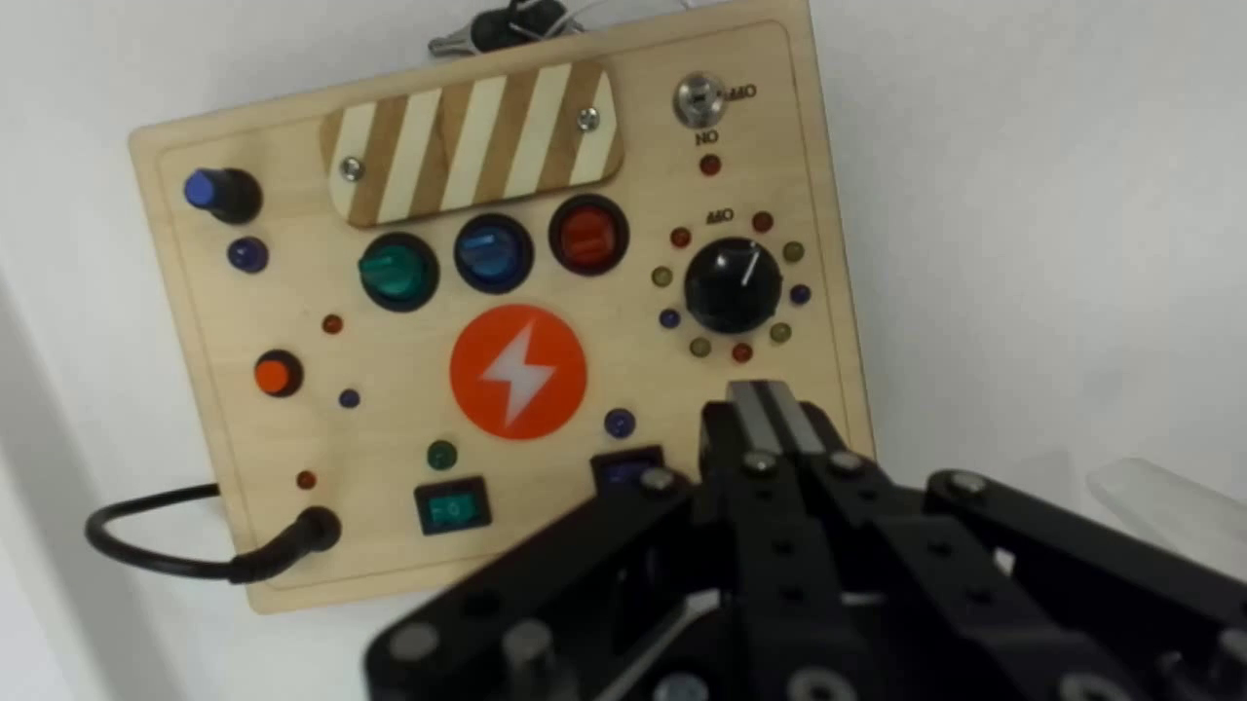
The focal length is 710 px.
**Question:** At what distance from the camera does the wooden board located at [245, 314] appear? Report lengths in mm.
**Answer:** Roughly 211 mm

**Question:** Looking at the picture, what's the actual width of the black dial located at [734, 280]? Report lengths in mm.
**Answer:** Roughly 26 mm

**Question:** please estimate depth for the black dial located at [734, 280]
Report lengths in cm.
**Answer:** Roughly 19.2 cm

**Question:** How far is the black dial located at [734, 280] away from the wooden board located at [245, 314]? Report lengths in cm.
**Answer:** Roughly 14.3 cm

